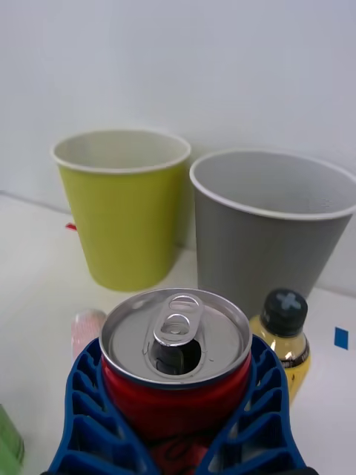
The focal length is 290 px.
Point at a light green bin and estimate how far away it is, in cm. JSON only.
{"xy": [122, 212], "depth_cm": 41.1}
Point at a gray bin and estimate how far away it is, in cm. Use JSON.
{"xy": [267, 237], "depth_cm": 30.3}
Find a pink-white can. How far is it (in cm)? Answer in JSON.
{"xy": [87, 330], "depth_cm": 38.1}
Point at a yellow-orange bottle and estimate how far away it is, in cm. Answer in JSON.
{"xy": [286, 343], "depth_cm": 21.8}
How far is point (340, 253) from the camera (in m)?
0.488
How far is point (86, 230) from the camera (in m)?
0.453
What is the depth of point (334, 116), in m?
0.384
